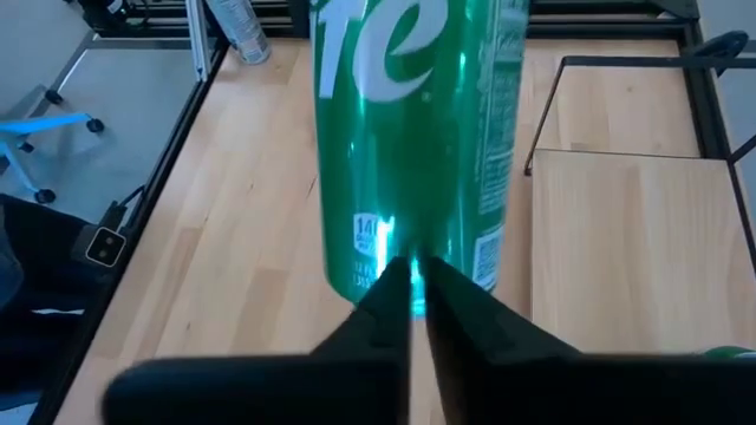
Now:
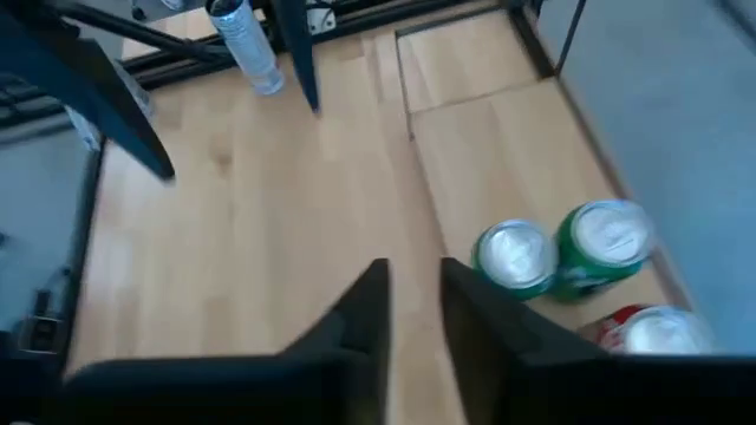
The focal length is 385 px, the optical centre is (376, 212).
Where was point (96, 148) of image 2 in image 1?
[204, 78]
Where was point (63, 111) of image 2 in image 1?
[187, 36]
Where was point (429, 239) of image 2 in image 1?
[510, 292]
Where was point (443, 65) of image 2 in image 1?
[586, 103]
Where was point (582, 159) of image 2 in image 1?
[735, 272]
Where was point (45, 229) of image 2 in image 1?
[139, 133]
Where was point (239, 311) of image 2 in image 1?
[287, 292]
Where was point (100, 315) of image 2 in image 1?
[159, 245]
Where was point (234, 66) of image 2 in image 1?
hidden
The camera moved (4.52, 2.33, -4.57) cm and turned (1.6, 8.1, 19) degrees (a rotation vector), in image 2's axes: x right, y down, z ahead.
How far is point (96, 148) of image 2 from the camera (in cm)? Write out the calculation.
In image 1: (204, 78)
Lens distortion: small
With the camera's turn undone = (204, 78) rotated by (-1.6, -8.1, -19) degrees = (100, 156)
Disparity in y = 156 − 148 = 8 px, too small to triangulate
Depth by eye ≈ 65.8 cm
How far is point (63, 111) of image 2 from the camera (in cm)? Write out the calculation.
In image 1: (187, 36)
Lens distortion: small
With the camera's turn undone = (187, 36) rotated by (-1.6, -8.1, -19) degrees = (66, 119)
Disparity in y = 119 − 111 = 8 px, too small to triangulate
Depth by eye ≈ 70.0 cm
